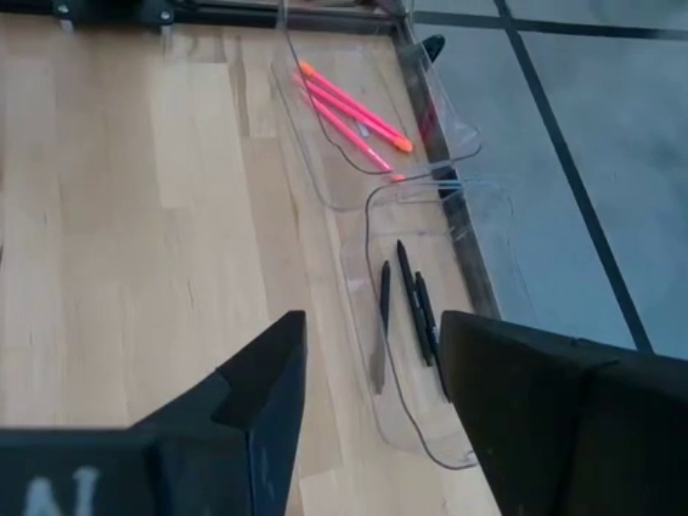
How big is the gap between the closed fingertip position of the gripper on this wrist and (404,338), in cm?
41.8

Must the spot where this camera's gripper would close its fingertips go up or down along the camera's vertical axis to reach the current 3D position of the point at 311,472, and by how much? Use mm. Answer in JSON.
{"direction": "down", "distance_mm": 186}

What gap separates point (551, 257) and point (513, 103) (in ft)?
2.57

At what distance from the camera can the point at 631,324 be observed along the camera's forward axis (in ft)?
6.45

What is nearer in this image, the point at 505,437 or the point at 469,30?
the point at 505,437

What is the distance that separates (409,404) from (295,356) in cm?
43.8

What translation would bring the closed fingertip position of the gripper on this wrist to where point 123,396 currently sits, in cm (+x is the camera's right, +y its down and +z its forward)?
(-20.4, 10.6, 29.6)

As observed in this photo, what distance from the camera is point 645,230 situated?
2.20 m

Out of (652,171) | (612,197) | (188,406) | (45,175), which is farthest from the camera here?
(652,171)

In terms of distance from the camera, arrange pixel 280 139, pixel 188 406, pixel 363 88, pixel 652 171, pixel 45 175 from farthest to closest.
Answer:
pixel 652 171 > pixel 363 88 > pixel 280 139 > pixel 45 175 > pixel 188 406

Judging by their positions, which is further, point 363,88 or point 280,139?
point 363,88

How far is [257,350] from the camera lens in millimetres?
80

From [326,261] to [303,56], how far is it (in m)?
0.29

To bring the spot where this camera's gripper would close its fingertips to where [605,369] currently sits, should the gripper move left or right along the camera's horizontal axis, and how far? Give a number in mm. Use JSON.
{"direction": "right", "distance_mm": 27}

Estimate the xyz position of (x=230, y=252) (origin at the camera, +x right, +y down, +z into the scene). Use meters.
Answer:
(-0.121, -0.005, 0.484)

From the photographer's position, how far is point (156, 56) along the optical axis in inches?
20.97

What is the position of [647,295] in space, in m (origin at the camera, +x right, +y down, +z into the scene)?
(1.321, 0.166, 2.049)

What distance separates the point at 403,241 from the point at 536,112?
202.1 cm

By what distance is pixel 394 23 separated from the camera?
26.07 inches

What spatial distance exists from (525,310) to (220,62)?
483 millimetres

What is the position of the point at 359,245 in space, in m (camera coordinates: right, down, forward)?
(0.017, -0.014, 0.538)

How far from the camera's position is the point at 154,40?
53.8 cm

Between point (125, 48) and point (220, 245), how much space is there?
0.27 meters

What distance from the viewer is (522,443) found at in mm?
72

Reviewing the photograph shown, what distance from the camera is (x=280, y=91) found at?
22.60 inches

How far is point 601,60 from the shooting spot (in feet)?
8.50

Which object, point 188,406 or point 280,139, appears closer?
point 188,406
